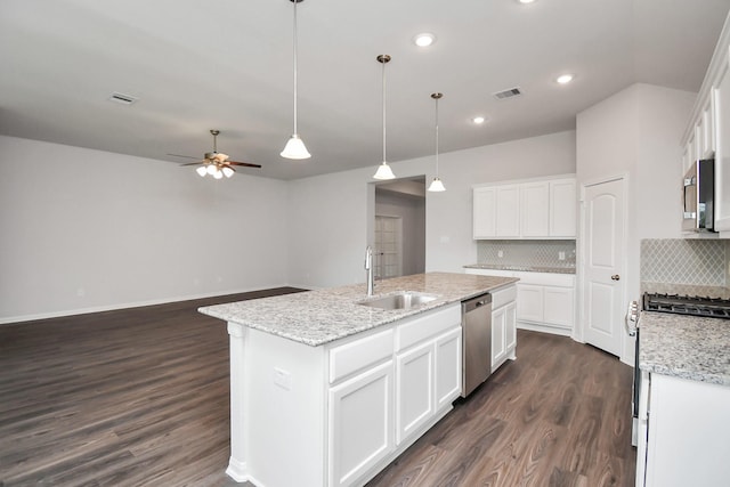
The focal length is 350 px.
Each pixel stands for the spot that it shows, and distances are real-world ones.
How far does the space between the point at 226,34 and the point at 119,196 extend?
16.8 ft

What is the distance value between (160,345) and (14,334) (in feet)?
7.37

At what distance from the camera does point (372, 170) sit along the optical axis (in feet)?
24.4

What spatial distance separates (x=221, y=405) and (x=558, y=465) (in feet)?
7.83

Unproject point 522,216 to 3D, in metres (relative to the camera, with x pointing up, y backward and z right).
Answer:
(0.40, -5.04, 2.31)

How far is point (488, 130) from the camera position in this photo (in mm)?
5000

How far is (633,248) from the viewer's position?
3.55 meters

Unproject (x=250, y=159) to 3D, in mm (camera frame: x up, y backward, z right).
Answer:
(1663, -6805, -2258)

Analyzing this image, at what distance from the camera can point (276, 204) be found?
8.90 m

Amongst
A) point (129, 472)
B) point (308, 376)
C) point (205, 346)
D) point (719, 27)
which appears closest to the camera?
point (308, 376)

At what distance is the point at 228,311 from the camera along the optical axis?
6.38 feet

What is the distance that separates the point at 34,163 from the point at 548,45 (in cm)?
725

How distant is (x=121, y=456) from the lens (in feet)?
6.92

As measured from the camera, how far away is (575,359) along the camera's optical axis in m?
3.73

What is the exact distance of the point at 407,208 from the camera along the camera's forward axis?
10.6 metres

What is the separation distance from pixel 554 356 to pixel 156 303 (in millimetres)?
6837

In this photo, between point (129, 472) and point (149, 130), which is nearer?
point (129, 472)

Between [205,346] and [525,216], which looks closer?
[205,346]

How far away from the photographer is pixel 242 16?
2416mm

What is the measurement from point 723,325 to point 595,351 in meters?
2.56

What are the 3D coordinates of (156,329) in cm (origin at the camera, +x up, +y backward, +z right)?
(-123, -497, -299)

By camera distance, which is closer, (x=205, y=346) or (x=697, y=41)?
(x=697, y=41)

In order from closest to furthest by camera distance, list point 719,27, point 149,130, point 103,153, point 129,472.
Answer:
1. point 129,472
2. point 719,27
3. point 149,130
4. point 103,153
